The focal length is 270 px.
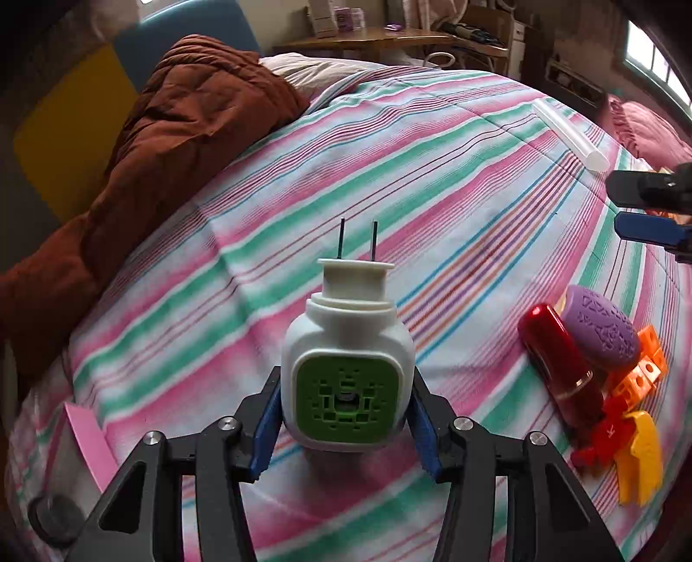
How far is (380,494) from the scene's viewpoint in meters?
0.10

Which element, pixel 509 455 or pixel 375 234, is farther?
pixel 375 234

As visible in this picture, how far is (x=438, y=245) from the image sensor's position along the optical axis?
0.522 ft

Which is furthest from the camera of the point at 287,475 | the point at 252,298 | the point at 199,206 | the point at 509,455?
the point at 199,206

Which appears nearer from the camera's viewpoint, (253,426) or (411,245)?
(253,426)

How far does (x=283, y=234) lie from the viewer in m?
0.18

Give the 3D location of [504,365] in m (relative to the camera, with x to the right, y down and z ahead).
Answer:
(0.086, 0.034, 0.121)

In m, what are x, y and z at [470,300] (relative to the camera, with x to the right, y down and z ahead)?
(0.073, -0.001, 0.141)

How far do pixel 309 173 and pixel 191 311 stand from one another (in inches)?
5.62

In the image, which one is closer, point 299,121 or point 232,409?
point 232,409

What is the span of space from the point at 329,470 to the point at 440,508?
0.06 m

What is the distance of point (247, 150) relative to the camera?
0.24 metres

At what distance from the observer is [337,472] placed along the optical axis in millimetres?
108

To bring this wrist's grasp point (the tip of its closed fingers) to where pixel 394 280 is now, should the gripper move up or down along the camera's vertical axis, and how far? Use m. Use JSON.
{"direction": "up", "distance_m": 0.047}

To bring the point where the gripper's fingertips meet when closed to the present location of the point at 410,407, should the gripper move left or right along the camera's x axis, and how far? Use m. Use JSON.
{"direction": "right", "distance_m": 0.026}

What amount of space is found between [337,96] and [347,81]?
0.118 ft

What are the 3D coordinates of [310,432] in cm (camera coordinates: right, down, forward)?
(-1.2, 4.6, 8.6)

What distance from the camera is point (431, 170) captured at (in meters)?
0.19

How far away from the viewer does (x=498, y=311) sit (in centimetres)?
13.5

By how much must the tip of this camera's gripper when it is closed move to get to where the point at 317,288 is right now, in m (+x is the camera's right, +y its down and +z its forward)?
(-0.015, -0.043, 0.024)

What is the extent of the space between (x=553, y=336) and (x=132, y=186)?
323 millimetres

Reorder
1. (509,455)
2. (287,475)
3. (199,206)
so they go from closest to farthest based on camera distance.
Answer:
1. (509,455)
2. (287,475)
3. (199,206)

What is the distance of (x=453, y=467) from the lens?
6.1 centimetres

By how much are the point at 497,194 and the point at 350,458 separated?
20.9cm

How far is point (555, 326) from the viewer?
0.11 meters

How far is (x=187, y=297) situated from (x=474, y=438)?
0.606 ft

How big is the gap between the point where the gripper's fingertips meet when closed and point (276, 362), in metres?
0.04
